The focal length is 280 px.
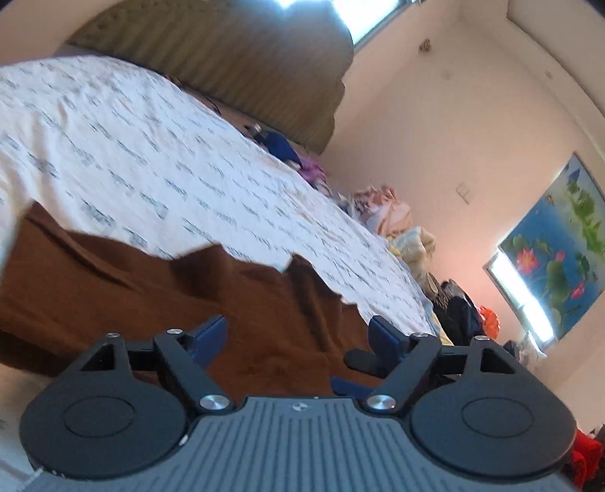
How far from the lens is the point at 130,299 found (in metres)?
0.174

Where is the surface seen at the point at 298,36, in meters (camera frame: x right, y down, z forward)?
(-0.014, -1.057, 1.152)

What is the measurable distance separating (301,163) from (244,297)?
105.2cm

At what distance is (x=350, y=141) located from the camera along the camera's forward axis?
246.2 centimetres

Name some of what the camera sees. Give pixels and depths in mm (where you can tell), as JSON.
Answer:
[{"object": "flower painting", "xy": [562, 245]}, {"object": "brown knit sweater", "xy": [158, 303], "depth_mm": 189}, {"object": "olive padded headboard", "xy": [234, 54], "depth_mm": 1010}]

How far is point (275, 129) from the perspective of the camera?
1.733 metres

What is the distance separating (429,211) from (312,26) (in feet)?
5.647

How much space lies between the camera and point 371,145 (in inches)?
94.25

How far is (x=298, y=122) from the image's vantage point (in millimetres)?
1824

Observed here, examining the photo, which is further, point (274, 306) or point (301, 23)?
point (301, 23)

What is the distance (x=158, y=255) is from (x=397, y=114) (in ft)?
8.447

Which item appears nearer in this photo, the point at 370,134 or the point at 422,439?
the point at 422,439

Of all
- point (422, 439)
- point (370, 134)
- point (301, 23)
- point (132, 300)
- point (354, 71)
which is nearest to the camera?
point (422, 439)

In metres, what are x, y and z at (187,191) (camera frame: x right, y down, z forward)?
(-0.155, -0.073, 0.355)

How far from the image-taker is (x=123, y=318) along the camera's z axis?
16.1 cm

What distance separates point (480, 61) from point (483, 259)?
6.222ft

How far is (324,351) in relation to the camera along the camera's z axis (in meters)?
0.315

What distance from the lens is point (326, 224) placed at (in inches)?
28.56
